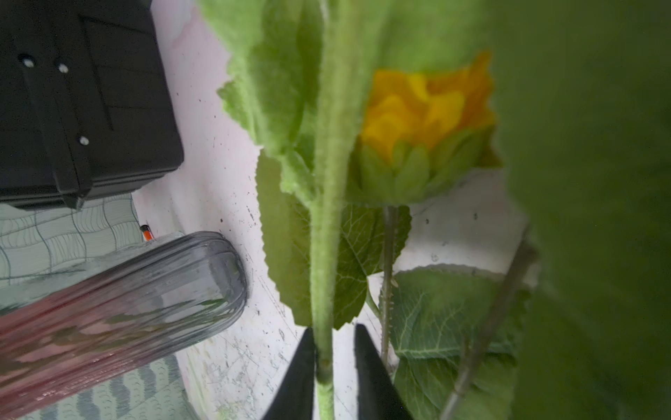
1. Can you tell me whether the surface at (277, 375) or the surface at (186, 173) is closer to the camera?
The surface at (277, 375).
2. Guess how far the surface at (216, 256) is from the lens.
232 mm.
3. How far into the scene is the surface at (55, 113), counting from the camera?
212 mm.
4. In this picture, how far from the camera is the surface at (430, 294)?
111 mm.
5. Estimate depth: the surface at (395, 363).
139 mm.
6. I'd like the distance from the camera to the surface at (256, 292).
243 mm.
